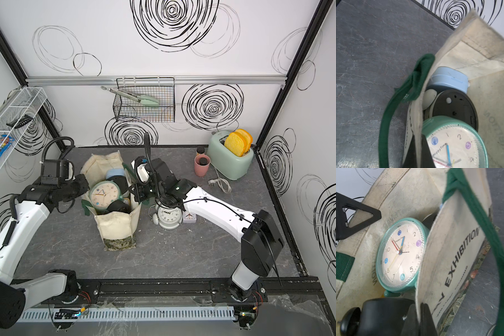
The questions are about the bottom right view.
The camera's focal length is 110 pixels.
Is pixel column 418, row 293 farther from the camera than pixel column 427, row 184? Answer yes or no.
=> no
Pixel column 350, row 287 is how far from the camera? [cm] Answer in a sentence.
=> The depth is 21.6 cm.
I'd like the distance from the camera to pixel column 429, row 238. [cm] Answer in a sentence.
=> I'd estimate 9.1 cm.
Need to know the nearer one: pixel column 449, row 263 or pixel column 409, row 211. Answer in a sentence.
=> That's pixel column 449, row 263.
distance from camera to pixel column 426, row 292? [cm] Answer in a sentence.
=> The camera is 10.2 cm from pixel column 426, row 292.
